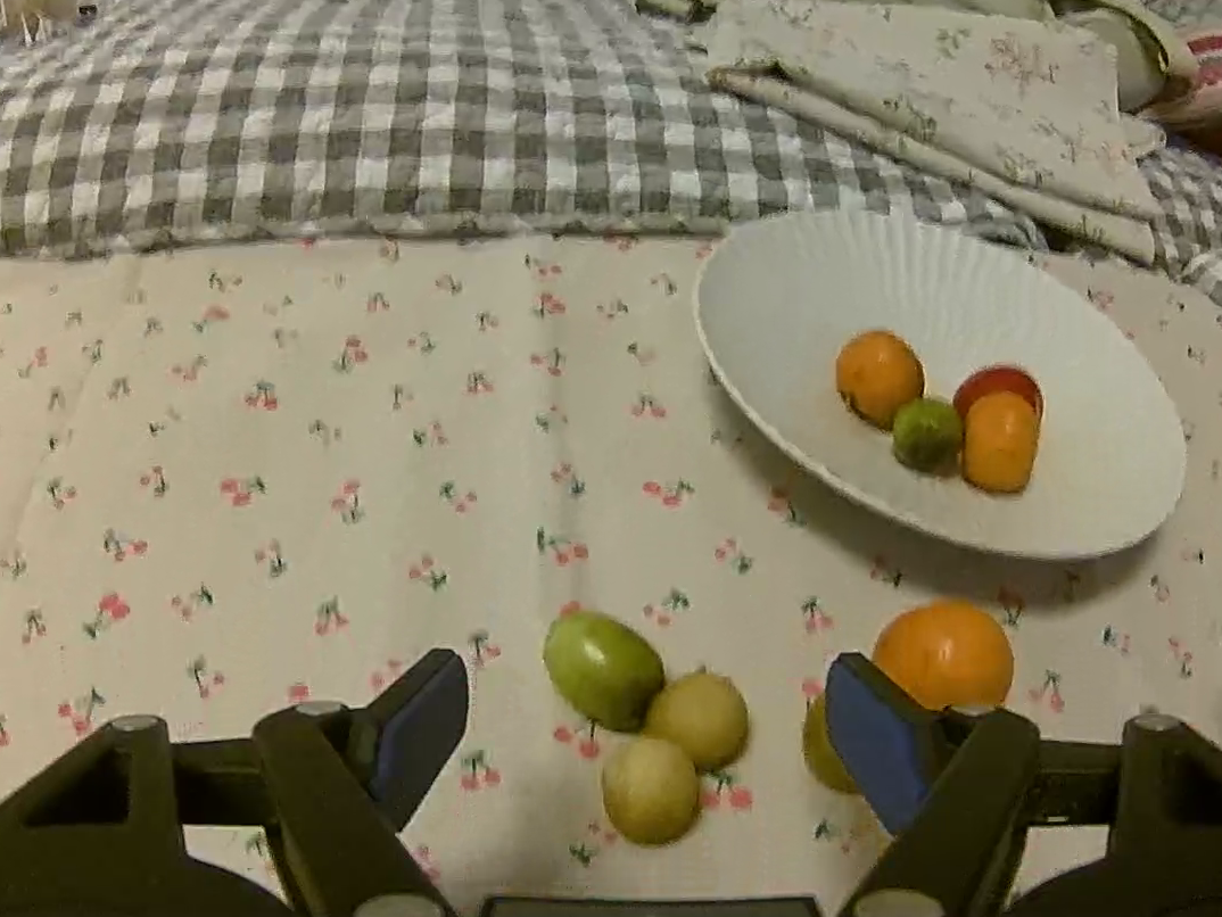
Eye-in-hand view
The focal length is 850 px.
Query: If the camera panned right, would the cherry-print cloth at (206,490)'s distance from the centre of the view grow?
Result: yes
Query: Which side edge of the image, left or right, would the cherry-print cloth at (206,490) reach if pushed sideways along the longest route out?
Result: right
